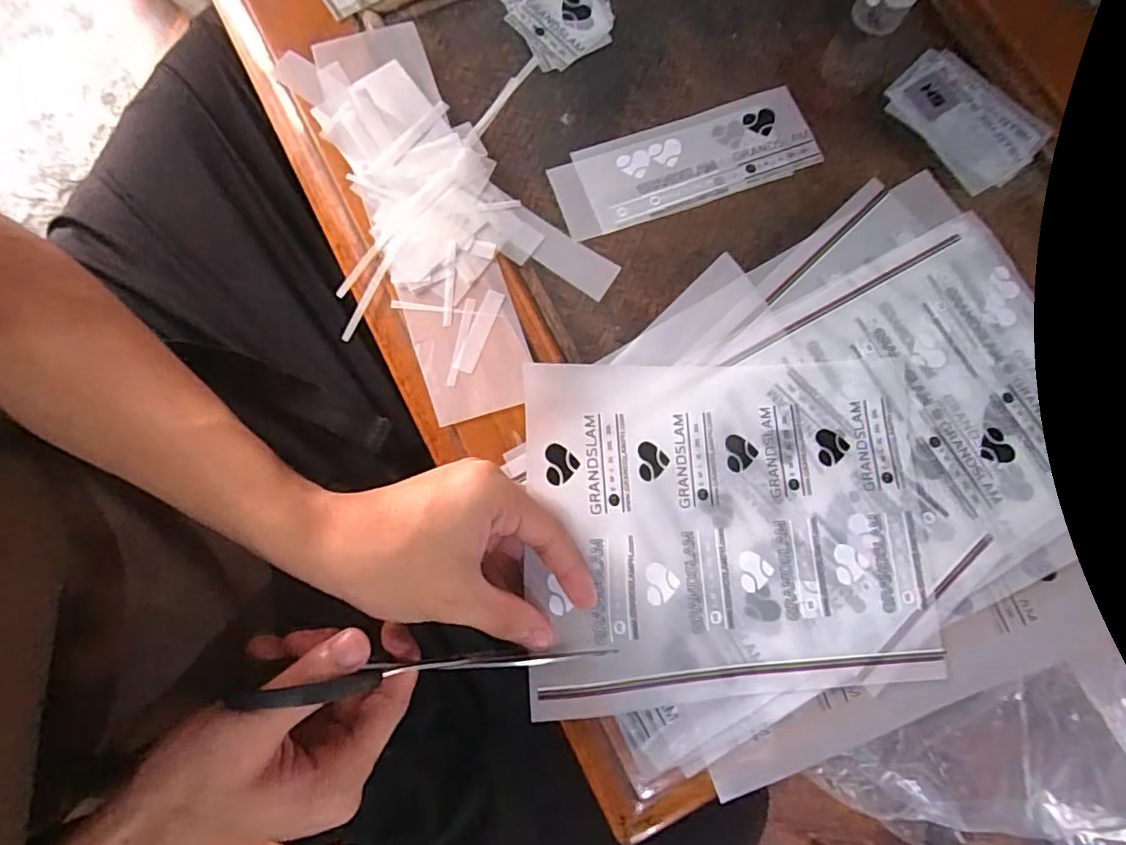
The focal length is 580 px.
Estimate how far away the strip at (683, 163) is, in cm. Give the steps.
Edge pixels: (558, 206), (809, 126)
Real size ≈ 17.9 cm
Size in the image = √((809 − 558)² + (206 − 126)²) = 263 px
Depth = focal length × real size ÷ size in the image = 580 × 17.9 ÷ 263 = 39.5 cm
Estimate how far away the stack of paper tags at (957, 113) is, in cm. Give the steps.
Edge pixels: (912, 63), (1020, 171)
Real size ≈ 10.6 cm
Size in the image = √((1020 − 912)² + (171 − 63)²) = 153 px
Depth = focal length × real size ÷ size in the image = 580 × 10.6 ÷ 153 = 40.2 cm
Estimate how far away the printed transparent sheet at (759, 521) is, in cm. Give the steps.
Edge pixels: (525, 563), (924, 566)
Real size ≈ 22.7 cm
Size in the image = √((924 − 525)² + (566 − 563)²) = 399 px
Depth = focal length × real size ÷ size in the image = 580 × 22.7 ÷ 399 = 33.0 cm
